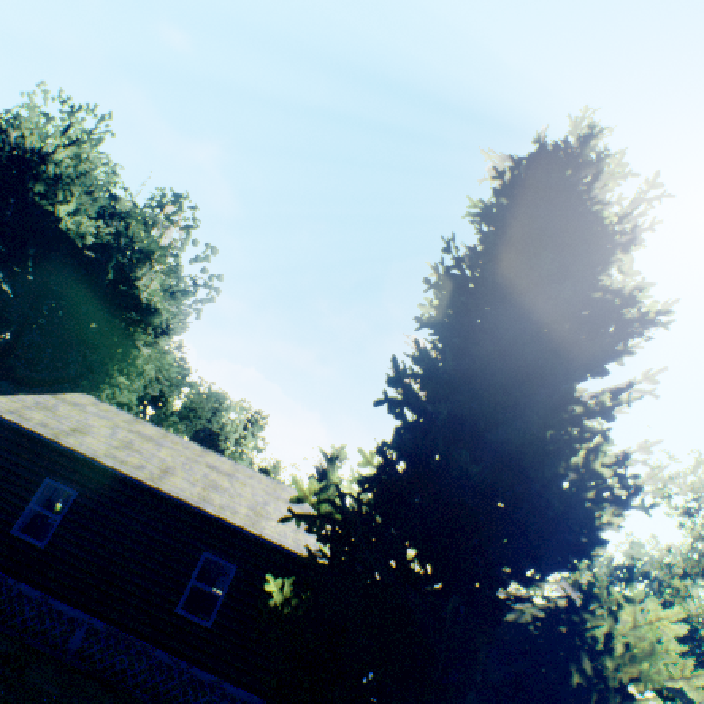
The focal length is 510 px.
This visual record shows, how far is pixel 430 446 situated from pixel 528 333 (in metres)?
3.70

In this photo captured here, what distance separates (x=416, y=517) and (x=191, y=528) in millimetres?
6948

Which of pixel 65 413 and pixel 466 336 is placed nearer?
pixel 466 336

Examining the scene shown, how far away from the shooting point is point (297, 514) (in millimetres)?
12202

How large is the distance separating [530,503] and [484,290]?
565 cm

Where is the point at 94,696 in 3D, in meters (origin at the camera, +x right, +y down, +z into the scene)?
(-5.91, 7.83, 12.04)

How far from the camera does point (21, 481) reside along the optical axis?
566 inches

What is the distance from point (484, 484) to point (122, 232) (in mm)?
25845

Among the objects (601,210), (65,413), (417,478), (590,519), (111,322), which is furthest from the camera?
(111,322)

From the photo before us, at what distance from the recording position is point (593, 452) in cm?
1124

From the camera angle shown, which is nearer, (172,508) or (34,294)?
(172,508)

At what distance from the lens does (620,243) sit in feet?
51.3

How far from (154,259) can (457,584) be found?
26498 millimetres

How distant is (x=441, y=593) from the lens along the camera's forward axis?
11.7 metres

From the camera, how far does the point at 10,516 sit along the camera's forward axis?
14.0 meters

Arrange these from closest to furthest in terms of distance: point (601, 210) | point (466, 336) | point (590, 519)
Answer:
point (590, 519) → point (466, 336) → point (601, 210)

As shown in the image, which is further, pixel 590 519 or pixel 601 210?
pixel 601 210

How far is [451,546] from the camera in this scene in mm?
11654

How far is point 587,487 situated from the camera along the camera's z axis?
10049 mm

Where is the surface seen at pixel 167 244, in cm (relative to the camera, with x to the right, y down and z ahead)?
(-1209, -708, 3224)

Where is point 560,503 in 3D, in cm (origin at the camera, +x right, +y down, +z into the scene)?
(414, 297, 1058)

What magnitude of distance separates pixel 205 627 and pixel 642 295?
14.4m

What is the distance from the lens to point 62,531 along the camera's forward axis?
14127mm
